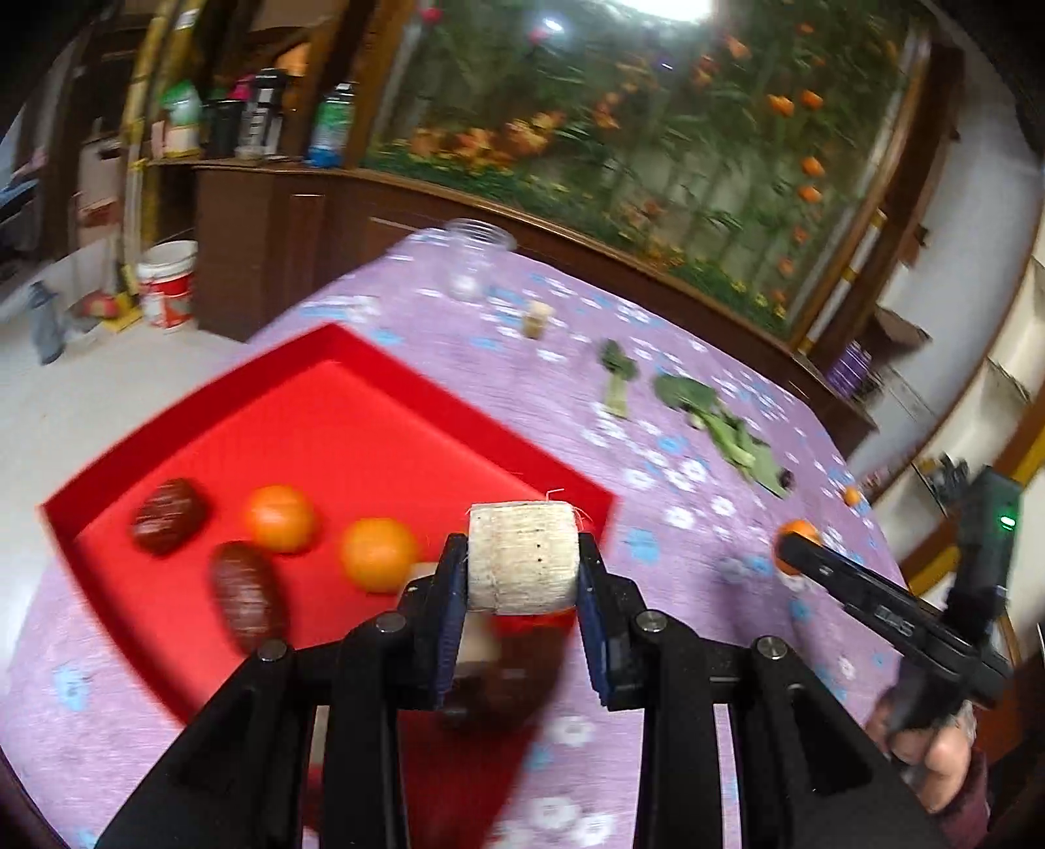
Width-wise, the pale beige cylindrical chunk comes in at 3.1 cm.
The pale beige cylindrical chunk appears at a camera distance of 10.5 cm.
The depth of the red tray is 23.5 cm.
